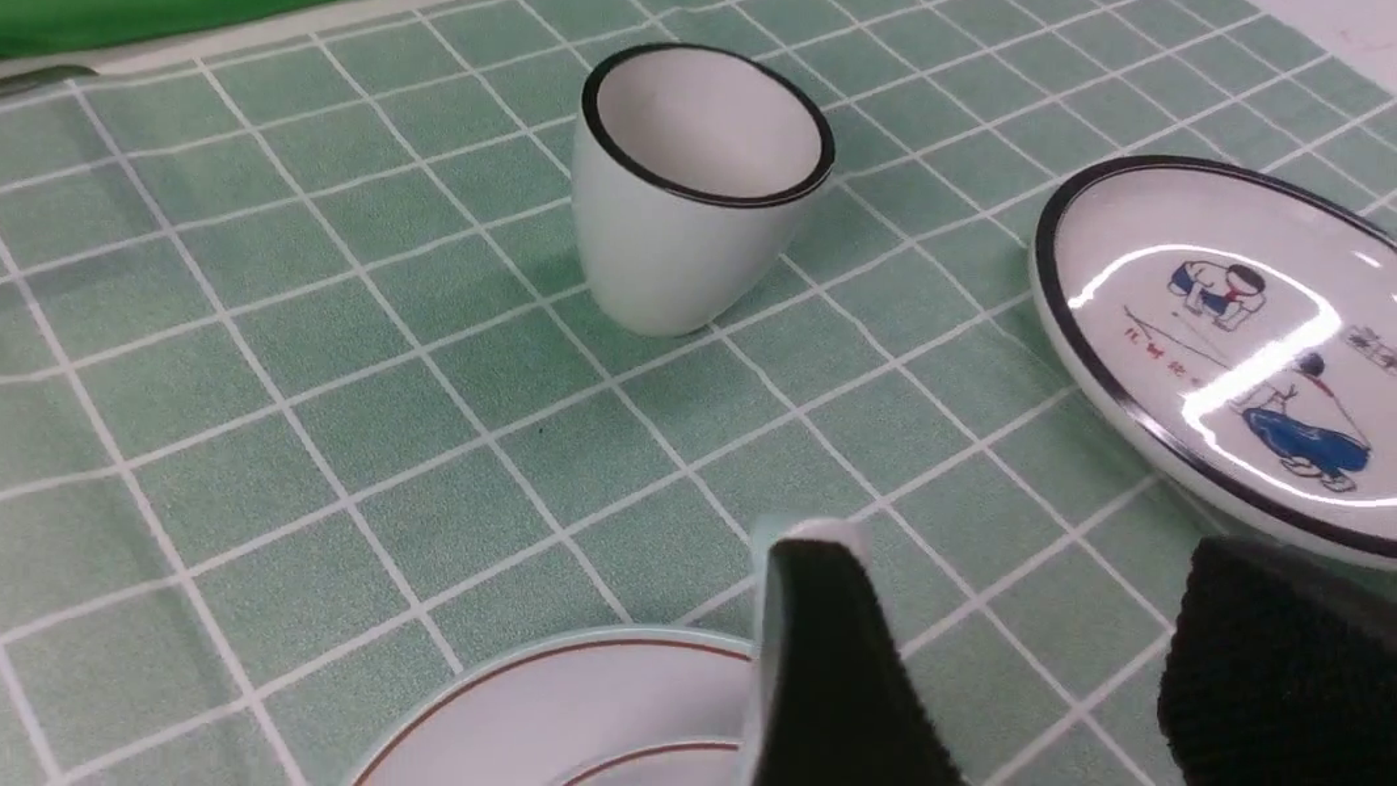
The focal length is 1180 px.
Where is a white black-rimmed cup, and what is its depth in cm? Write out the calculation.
Position in the image: (682, 118)
Edges: (606, 312), (745, 58)
Size in the image = sqrt((745 - 606)^2 + (312 - 58)^2) = 290 px
Actual size: about 9.2 cm
Distance = focal length * actual size / size in the image = 1180 * 9.2 / 290 = 37.4 cm
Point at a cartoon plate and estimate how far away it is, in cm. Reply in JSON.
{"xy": [1214, 282], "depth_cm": 46.1}
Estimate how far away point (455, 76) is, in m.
0.468
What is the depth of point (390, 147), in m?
0.433
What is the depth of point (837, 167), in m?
0.475
